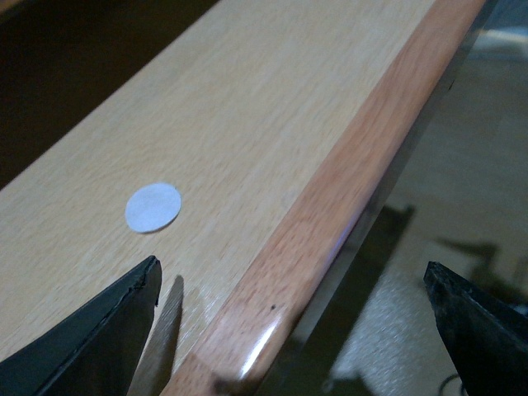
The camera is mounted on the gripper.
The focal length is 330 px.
Counting only the direction the gripper points, the white disc is ahead of the jaw tips by 44 mm.
Relative to my fingers, the white disc is on my left.
